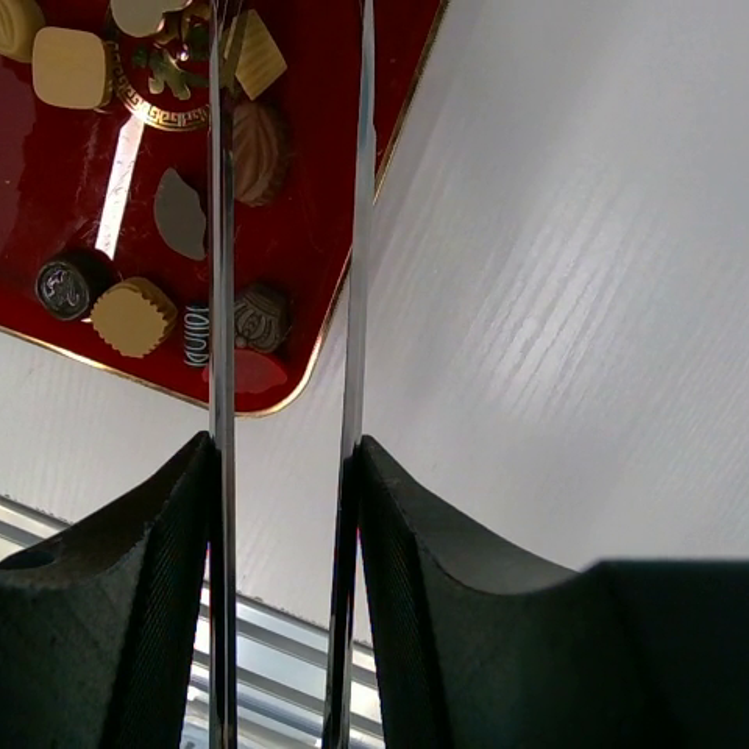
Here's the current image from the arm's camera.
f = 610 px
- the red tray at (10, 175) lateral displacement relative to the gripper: left 110 mm
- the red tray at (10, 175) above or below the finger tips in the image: above
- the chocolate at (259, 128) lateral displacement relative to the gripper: left 10 mm
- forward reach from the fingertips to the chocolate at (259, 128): 113 mm
